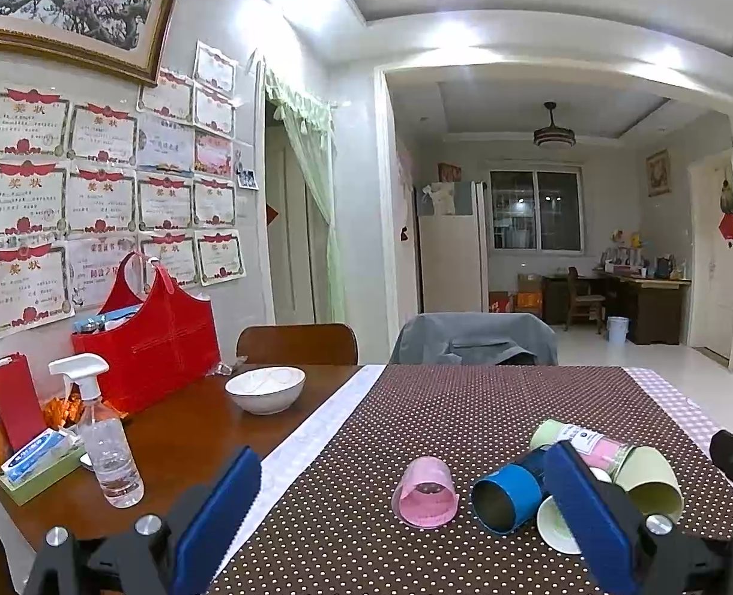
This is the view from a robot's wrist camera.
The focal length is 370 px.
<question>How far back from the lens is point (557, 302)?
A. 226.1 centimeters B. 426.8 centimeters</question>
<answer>B</answer>
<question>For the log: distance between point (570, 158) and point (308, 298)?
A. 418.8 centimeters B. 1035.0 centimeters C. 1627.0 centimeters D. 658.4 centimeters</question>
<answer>A</answer>
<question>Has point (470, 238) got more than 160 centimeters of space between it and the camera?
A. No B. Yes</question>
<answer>B</answer>
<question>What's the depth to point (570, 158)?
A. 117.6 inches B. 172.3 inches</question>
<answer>B</answer>
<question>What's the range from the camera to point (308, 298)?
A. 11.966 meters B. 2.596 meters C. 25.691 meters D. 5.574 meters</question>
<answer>B</answer>
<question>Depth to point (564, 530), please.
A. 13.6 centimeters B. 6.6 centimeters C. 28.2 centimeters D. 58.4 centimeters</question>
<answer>C</answer>
